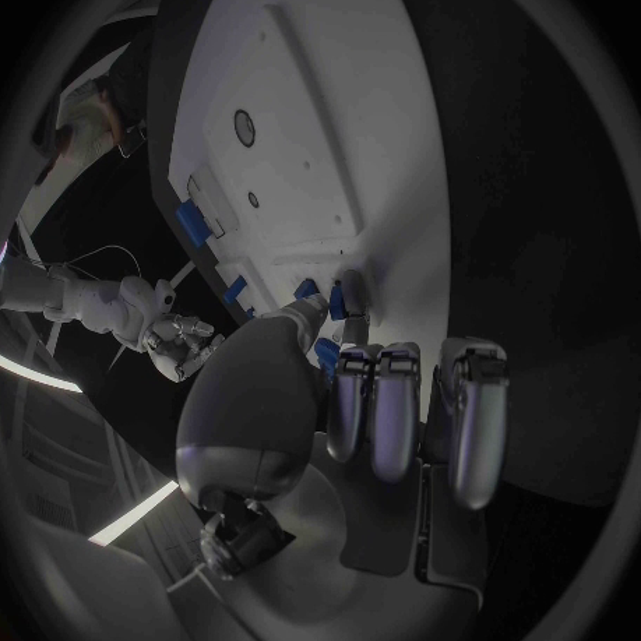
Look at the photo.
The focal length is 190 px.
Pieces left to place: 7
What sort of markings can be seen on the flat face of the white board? It has round holes of different sizes and some raised ridges.
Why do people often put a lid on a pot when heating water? A lid keeps the heat in, so the water boils faster.
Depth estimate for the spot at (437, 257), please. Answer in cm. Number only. 7.7
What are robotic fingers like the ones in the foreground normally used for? They are normally used for gripping and handling objects.
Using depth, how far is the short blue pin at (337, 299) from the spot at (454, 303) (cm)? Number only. 7.1
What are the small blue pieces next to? They are on or right beside the white board, with some near the robot hand's fingertips.
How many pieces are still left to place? There are 7 pieces left to place.
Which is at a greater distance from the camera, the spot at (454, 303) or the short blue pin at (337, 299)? short blue pin at (337, 299)
